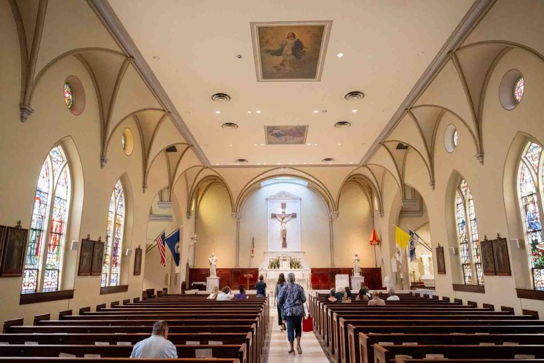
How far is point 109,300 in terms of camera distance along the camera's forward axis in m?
11.1

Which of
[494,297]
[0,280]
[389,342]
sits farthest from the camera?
[494,297]

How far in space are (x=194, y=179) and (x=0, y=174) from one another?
1379 cm

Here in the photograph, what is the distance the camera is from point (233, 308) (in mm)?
8789

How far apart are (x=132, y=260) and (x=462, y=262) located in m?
11.1

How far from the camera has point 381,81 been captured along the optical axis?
1029 cm

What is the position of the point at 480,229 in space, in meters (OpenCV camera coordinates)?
(5.76, 1.33, 10.44)

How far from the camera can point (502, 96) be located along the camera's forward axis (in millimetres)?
9070

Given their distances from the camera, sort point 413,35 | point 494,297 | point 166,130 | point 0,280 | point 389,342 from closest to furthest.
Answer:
point 389,342 < point 0,280 < point 413,35 < point 494,297 < point 166,130

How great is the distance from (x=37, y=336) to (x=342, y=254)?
1972 cm

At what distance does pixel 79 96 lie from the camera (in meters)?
9.45

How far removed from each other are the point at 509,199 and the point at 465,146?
7.75 feet

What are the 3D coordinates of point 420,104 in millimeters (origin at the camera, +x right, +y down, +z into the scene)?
(4504, -2322, 11406)

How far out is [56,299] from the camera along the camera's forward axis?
27.9ft

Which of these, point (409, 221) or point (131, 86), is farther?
point (409, 221)

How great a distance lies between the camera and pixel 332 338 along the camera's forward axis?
25.7 ft

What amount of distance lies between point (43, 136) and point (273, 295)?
596 inches

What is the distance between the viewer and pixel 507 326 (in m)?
5.58

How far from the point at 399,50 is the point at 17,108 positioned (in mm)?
8093

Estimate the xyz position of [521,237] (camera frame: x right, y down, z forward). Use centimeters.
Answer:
(600, 135, 906)

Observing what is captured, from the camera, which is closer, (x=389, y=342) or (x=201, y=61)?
(x=389, y=342)

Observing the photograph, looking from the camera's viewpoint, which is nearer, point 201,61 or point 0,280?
point 0,280

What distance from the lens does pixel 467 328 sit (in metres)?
5.45
